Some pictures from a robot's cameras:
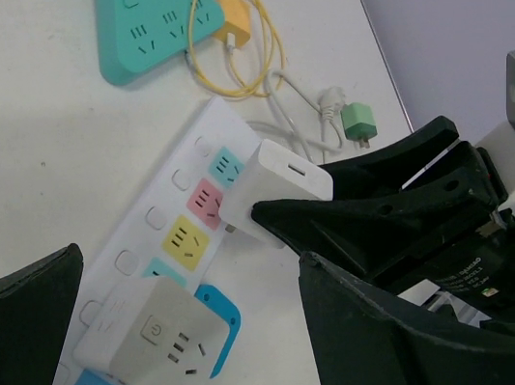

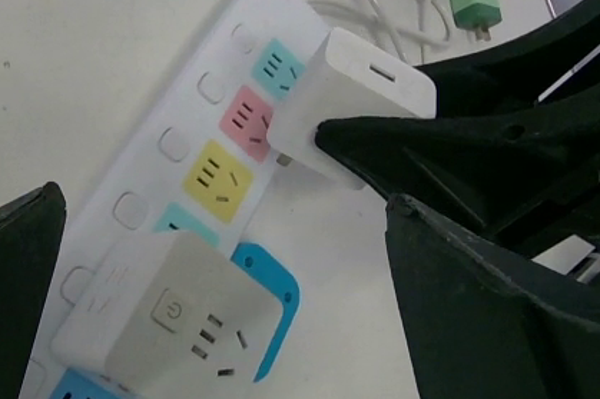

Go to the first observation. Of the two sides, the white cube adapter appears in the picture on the left.
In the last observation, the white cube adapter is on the left.
